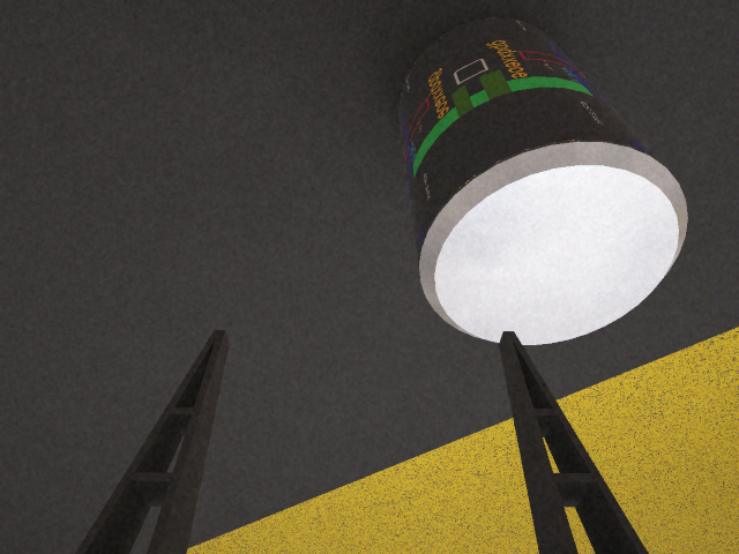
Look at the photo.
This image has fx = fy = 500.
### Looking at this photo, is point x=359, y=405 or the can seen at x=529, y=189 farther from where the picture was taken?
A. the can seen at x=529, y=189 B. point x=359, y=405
B

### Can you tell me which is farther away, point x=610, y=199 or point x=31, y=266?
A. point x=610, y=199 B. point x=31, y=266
B

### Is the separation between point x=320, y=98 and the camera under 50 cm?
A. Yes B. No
A

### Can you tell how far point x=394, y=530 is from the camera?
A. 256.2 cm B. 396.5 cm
A

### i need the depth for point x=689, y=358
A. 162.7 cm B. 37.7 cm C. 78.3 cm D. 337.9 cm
A

